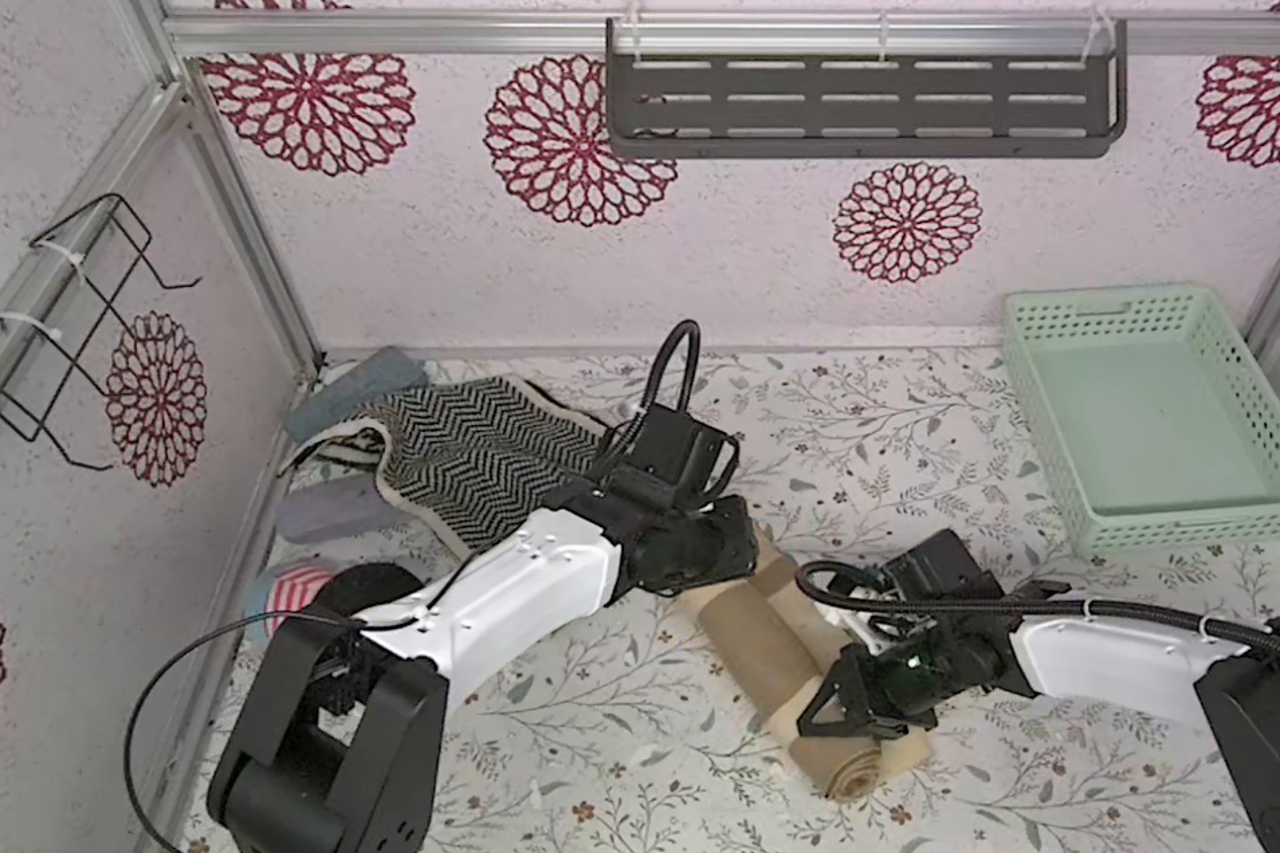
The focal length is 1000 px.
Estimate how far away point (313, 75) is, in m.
0.993
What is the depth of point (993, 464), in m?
1.130
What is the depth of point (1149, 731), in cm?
93.1
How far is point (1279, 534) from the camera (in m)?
1.047
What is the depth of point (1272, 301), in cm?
119.9
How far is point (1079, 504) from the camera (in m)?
1.002
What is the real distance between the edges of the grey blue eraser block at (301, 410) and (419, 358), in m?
0.146
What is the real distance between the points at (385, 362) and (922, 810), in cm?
79.2
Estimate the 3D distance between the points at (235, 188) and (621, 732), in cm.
70.2
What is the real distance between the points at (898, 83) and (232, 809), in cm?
80.6
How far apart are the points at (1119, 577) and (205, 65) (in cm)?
105.6
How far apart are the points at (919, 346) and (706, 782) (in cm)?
61.8
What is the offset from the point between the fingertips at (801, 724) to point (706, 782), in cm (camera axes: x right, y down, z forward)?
-8.5, 5.5, 1.2
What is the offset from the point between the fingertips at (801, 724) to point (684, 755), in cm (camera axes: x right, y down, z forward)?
-10.5, 3.6, 2.7
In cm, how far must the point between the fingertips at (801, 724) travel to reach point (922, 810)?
13.1
